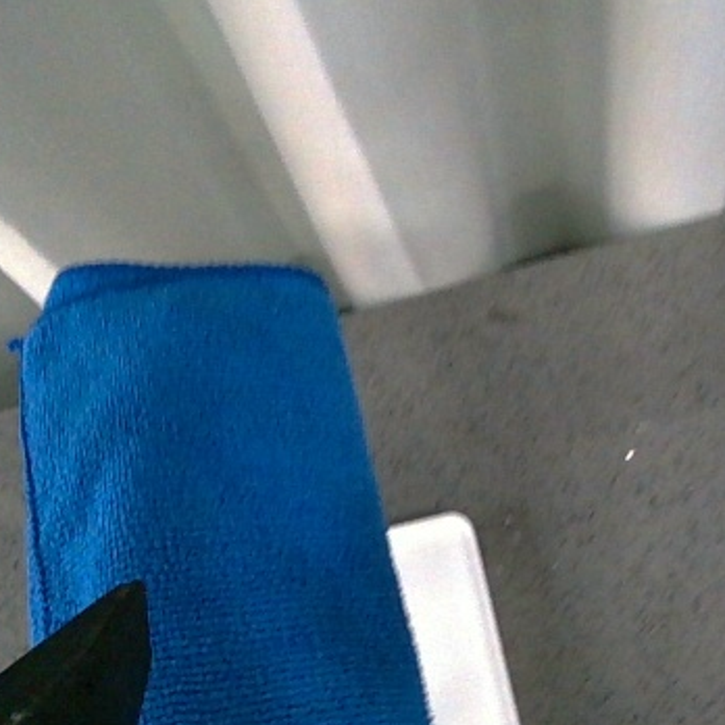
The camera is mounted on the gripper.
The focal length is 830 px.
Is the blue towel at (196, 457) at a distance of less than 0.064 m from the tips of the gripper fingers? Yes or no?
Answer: No.
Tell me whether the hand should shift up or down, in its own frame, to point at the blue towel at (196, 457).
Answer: Down.
